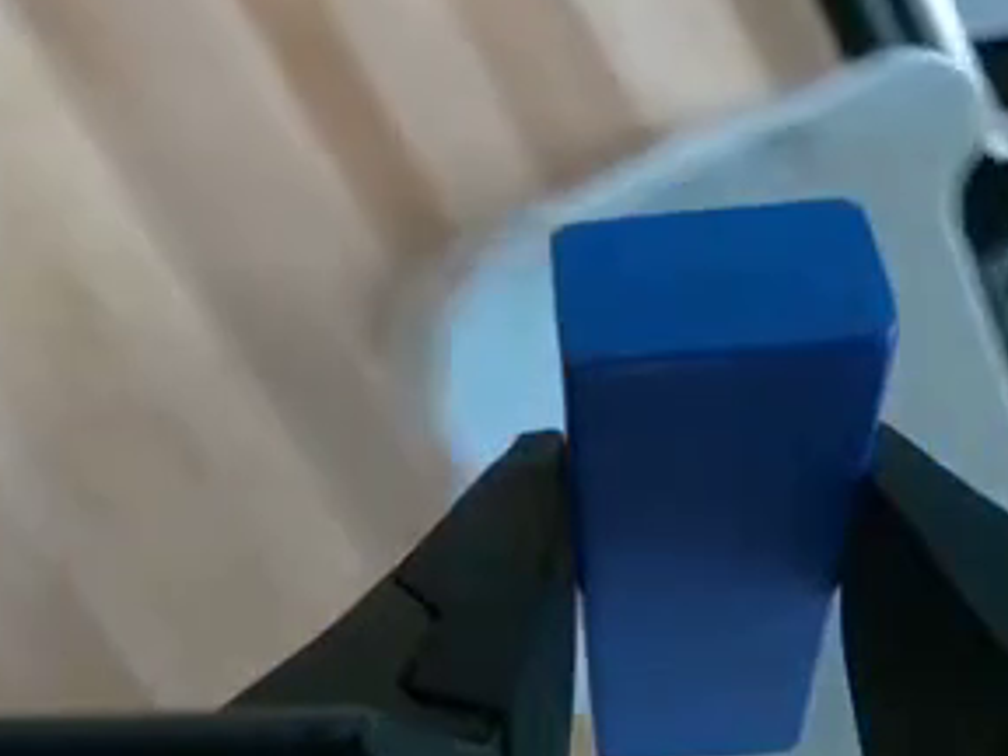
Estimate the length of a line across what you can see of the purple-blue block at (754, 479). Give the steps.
True size ≈ 2.3 cm
Opposite edges: (574, 493), (867, 471)
Size in pixels = √((867 - 574)² + (493 - 471)²) = 294 px
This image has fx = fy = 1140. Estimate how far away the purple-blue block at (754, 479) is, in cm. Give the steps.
Depth = focal length × true size / size in pixels = 1140 × 2.3 / 294 = 8.9 cm
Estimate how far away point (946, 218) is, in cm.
27.8
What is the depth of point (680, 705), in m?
0.116
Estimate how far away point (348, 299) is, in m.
0.281
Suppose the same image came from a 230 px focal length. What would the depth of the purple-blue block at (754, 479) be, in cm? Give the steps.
Depth = focal length × true size / size in pixels = 230 × 2.3 / 294 = 1.8 cm
